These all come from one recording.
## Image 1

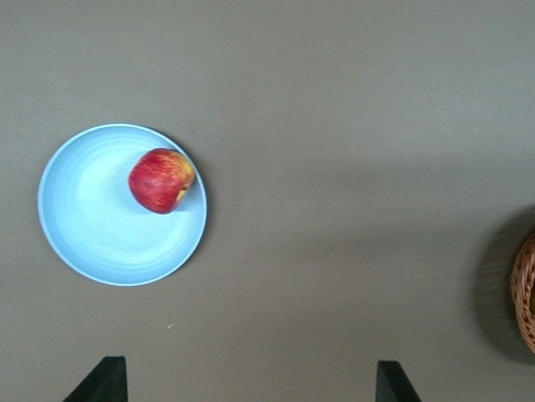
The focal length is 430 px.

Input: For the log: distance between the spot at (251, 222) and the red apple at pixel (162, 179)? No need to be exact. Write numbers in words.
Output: Fourteen centimetres
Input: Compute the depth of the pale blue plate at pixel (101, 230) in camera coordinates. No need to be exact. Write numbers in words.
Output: Fifty-four centimetres
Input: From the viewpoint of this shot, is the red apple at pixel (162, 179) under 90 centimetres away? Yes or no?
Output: Yes
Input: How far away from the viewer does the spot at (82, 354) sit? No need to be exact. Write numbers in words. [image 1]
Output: Fifty-six centimetres
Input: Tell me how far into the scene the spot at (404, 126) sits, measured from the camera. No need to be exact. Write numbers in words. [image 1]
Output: Fifty-six centimetres
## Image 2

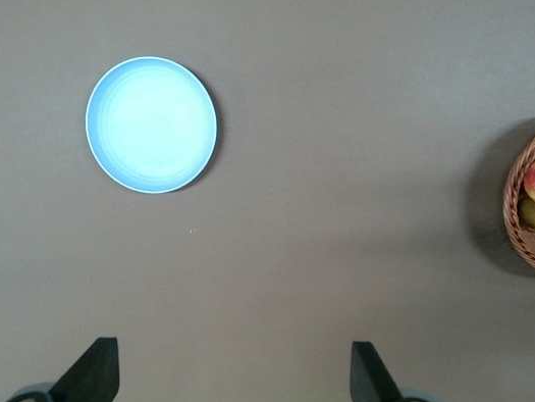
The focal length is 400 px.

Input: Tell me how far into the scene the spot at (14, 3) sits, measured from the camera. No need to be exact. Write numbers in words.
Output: Fifty-nine centimetres
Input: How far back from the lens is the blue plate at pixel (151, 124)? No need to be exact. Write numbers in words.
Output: Sixty centimetres
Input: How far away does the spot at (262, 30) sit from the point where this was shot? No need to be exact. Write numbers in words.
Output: Fifty-eight centimetres
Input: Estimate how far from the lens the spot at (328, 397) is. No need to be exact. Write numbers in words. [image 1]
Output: Sixty centimetres
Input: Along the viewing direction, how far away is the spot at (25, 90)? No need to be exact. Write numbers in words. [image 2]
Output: Sixty-one centimetres
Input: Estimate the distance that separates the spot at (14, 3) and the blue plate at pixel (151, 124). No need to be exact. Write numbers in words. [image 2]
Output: Twenty-seven centimetres
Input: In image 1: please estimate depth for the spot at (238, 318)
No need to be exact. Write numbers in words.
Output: Fifty-seven centimetres
